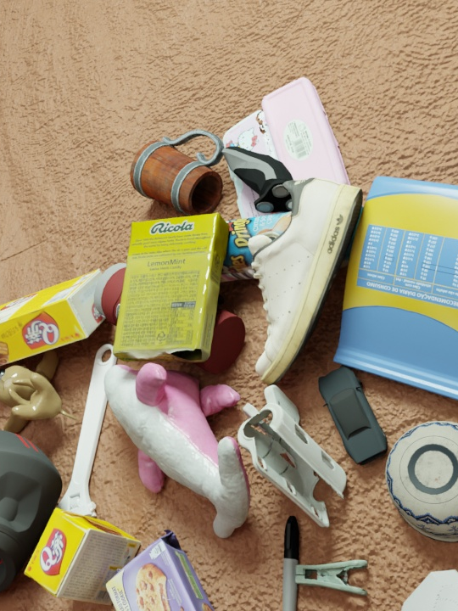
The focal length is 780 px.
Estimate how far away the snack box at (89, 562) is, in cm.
90.0
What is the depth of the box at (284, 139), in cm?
101.1
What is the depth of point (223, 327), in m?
0.950
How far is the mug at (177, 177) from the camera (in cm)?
106.8
